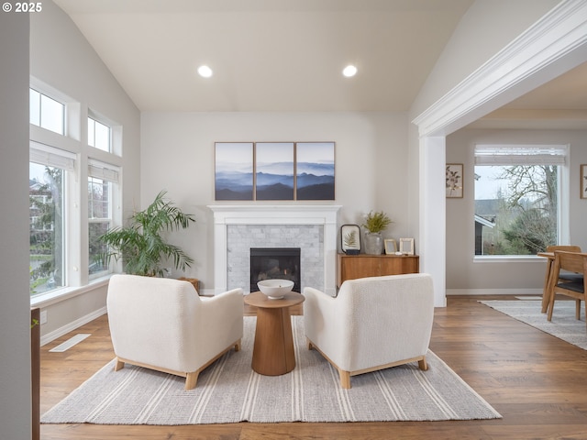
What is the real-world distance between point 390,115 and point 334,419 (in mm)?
4277

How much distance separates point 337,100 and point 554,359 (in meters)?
3.83

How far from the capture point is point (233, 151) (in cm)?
484

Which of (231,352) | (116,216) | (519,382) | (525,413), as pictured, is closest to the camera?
(525,413)

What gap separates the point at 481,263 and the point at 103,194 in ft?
18.2

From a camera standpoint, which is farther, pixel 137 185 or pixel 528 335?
pixel 137 185

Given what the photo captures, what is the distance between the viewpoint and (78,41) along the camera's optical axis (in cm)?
348

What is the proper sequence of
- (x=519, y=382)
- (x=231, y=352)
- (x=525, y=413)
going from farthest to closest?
(x=231, y=352), (x=519, y=382), (x=525, y=413)

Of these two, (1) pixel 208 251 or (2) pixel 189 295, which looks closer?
(2) pixel 189 295

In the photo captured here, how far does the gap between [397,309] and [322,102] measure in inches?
134

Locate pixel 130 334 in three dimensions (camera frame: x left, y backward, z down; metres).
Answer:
(1.18, -2.29, 0.83)

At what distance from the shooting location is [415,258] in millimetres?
4363

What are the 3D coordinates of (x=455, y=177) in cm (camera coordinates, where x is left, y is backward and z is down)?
(-251, -489, -66)

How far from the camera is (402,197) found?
16.0 feet

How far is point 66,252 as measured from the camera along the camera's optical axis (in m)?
3.49

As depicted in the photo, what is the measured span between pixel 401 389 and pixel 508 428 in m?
0.62

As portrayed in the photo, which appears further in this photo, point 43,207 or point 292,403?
point 43,207

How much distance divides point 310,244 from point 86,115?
327 centimetres

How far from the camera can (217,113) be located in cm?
484

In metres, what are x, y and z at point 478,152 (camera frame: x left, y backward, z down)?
(-2.92, -4.99, -1.06)

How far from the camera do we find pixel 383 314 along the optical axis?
7.13 feet

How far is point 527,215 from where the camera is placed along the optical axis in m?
5.05

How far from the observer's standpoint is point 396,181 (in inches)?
192
